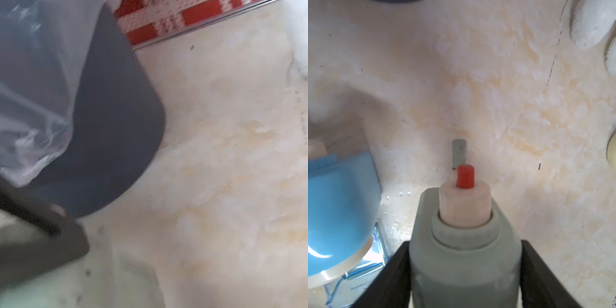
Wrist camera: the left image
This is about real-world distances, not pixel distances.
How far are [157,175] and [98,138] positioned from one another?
0.221 feet

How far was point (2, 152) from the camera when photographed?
334mm

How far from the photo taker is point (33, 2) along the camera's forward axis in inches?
11.47

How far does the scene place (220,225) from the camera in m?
0.316

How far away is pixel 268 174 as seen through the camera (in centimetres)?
32.3

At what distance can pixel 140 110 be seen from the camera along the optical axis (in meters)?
0.408

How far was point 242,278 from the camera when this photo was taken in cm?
27.0

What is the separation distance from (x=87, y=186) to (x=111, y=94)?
0.286ft

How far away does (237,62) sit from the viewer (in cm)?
45.6

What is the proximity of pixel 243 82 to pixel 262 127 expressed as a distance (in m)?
0.080

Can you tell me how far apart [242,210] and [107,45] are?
182mm

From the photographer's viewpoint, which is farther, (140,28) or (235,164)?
(140,28)

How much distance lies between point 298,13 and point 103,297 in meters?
0.297

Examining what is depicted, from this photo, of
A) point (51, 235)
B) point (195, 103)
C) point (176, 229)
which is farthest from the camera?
point (195, 103)

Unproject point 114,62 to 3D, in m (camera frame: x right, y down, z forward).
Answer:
(-0.031, -0.075, 0.379)

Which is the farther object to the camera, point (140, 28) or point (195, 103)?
point (140, 28)

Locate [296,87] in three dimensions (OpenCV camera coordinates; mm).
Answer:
(143, -62, 376)

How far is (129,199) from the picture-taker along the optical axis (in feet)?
1.317

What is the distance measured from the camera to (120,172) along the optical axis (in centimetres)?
40.1

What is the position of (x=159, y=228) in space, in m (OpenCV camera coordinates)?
(0.007, 0.064, 0.351)

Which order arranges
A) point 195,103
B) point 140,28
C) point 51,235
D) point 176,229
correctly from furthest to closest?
point 140,28 → point 195,103 → point 176,229 → point 51,235
